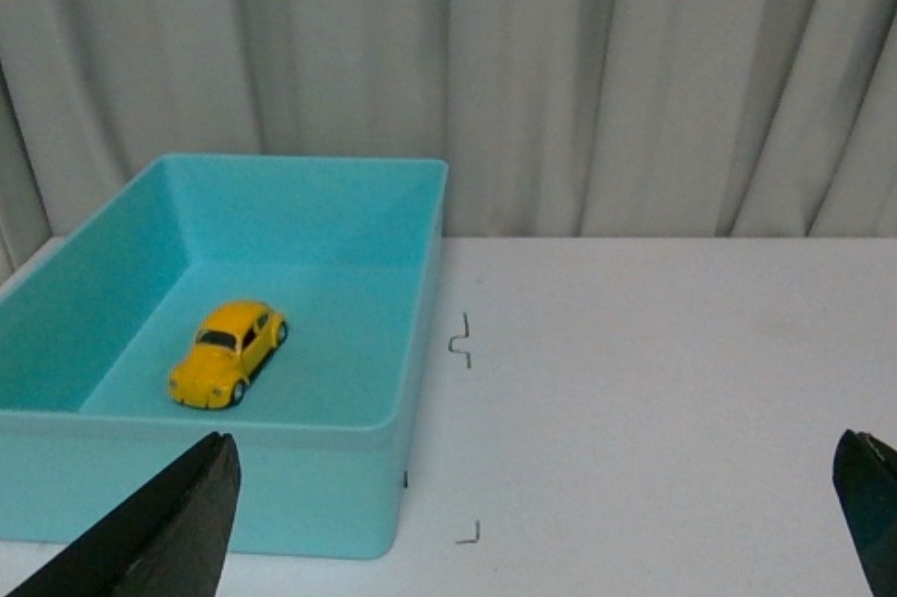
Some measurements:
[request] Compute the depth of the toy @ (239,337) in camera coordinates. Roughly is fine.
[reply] approximately 480 millimeters
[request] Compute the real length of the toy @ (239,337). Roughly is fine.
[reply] approximately 84 millimeters
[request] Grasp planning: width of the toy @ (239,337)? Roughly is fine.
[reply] approximately 46 millimeters
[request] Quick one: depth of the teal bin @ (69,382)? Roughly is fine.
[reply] approximately 482 millimeters
